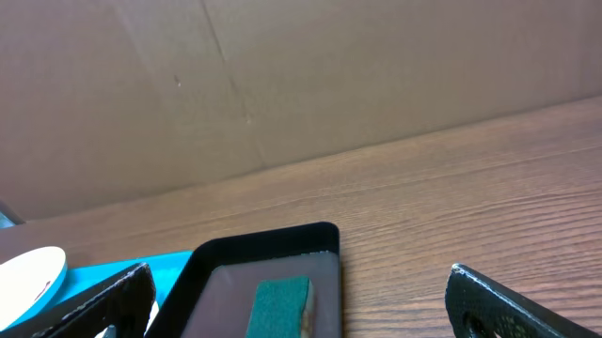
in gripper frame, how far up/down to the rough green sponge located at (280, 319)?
down: 16.3 cm
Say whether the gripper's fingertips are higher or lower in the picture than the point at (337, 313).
higher
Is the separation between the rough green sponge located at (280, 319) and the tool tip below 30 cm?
yes
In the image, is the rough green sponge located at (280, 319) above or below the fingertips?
below
